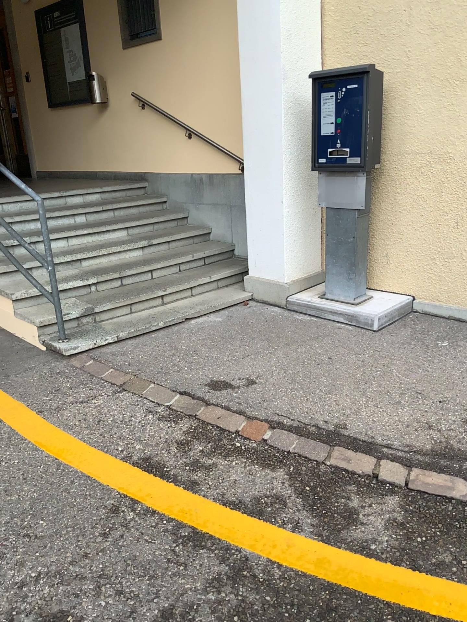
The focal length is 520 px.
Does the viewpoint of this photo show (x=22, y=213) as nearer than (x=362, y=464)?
No

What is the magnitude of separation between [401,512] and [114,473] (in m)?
1.26

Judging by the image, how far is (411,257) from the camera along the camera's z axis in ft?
13.1

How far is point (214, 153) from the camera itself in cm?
498

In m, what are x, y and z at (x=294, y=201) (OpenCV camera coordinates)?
(0.51, -0.84, 4.24)

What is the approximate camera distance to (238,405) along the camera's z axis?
2.88 meters

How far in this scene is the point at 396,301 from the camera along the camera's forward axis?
13.2 feet

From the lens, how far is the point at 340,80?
353cm

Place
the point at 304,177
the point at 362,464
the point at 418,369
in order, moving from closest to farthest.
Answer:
the point at 362,464 → the point at 418,369 → the point at 304,177

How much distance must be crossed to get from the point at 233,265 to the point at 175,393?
208 centimetres

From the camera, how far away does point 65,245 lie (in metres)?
4.62

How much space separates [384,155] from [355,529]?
9.25ft

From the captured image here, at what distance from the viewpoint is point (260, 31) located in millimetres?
3795

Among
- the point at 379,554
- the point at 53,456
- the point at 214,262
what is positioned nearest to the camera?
the point at 379,554

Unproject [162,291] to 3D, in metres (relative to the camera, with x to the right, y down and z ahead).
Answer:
(-0.59, -0.11, 4.35)

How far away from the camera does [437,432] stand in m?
2.50

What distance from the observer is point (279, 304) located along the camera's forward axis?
4270 mm

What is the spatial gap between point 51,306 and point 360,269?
92.7 inches

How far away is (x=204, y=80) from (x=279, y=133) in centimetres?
147

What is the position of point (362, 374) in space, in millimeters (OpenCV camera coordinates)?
(790, 426, 3139)

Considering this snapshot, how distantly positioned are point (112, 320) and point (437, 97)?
280 cm

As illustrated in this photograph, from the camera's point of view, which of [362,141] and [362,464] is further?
[362,141]

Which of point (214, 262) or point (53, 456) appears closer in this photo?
point (53, 456)
